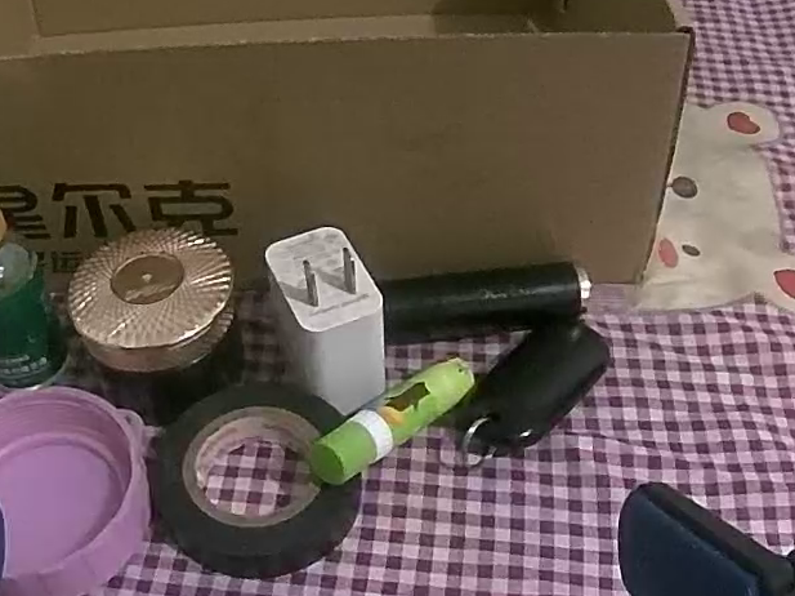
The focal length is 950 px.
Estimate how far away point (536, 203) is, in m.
0.298
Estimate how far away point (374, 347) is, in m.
0.260
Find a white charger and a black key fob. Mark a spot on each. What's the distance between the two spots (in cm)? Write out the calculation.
White charger: pixel (325, 299), depth ≈ 25.7 cm
Black key fob: pixel (540, 382), depth ≈ 26.5 cm
Gap across the image ≈ 6.7 cm
Depth gap = 26.5 − 25.7 = 0.8 cm
Straight-line distance = √(gap across the image² + depth gap²) = √(6.7² + 0.8²) = 6.7 cm
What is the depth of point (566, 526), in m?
0.246
